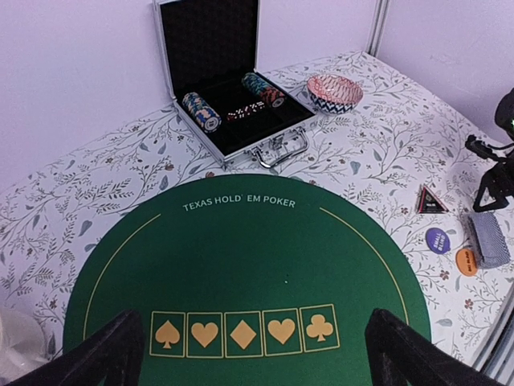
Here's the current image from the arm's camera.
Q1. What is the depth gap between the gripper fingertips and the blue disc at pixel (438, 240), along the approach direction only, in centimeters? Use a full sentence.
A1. The remaining forward travel before the fingers are even with the blue disc at pixel (438, 240) is 22.8 centimeters.

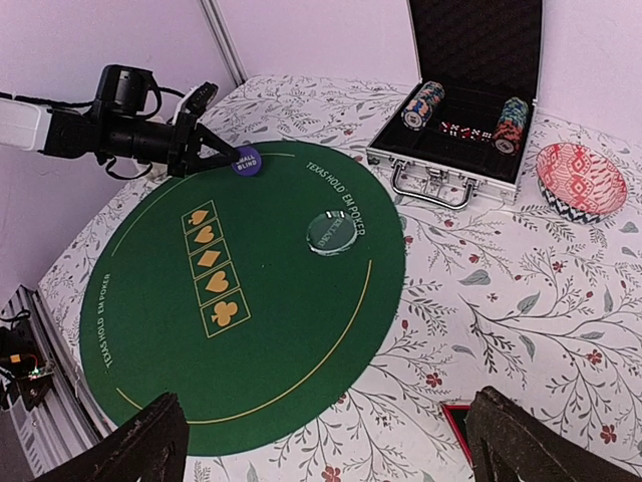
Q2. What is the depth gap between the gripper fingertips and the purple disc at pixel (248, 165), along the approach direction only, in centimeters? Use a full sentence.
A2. The remaining forward travel before the fingers are even with the purple disc at pixel (248, 165) is 42.4 centimeters.

